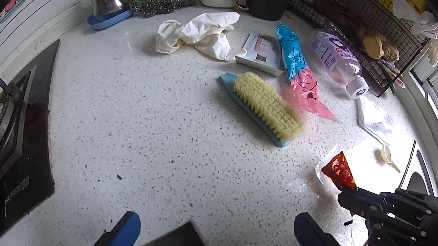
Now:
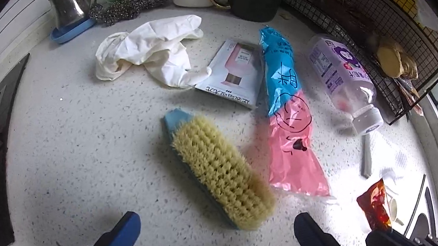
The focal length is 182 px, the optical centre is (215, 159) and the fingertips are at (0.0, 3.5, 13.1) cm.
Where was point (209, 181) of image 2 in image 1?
[263, 106]
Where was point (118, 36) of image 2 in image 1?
[173, 22]
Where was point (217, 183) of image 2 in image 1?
[268, 108]
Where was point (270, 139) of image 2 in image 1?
[293, 91]
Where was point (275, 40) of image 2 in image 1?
[287, 33]
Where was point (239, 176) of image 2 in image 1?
[279, 105]
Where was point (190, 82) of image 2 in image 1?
[233, 57]
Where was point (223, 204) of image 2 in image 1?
[273, 120]
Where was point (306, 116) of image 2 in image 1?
[313, 81]
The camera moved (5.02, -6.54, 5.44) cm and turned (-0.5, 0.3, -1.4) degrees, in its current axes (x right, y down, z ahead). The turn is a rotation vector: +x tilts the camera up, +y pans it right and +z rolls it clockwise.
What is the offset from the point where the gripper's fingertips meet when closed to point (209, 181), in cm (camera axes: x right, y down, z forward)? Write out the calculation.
In image 1: (263, 106)
Lens distortion: small
Corrected for the turn = (263, 106) rotated by (0.5, -0.3, 1.4) degrees = (263, 106)
Disparity in y = 106 − 181 = -75 px
Pixels from centre = 106 − 159 = -53 px
Depth = (focal length × move down − pixels from centre × move ahead) / disparity = (182 × (-6.54) − (-53) × 5.44) / (-75) = (-1190.28 − (-288.32)) / (-75) = -901.96 / (-75) = 12.0 cm
Right of the camera = (x − centre x) × depth / focal length = (209 − 215) × 12.0 / 182 = -0.4 cm
Down from the camera = (y − centre y) × depth / focal length = (181 − 159) × 12.0 / 182 = 1.5 cm
Offset = (right, down, depth) − fingertips = (-0.4, 1.5, 12.0) − (0.0, 3.5, 13.1) = (-0.4, -2.0, -1.1) cm
Is that point where the fingertips would close? no
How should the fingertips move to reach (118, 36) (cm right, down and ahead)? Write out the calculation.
In image 1: (173, 22)
Lens distortion: too large to triangulate
Depth by eye ≈ 14.4 cm
Right of the camera ≈ -10.7 cm
Down from the camera ≈ -13.6 cm
Offset = (right, down, depth) − fingertips = (-10.7, -13.6, 14.4) − (0.0, 3.5, 13.1) = (-10.7, -17.1, 1.3) cm
Is that point where the fingertips would close? no
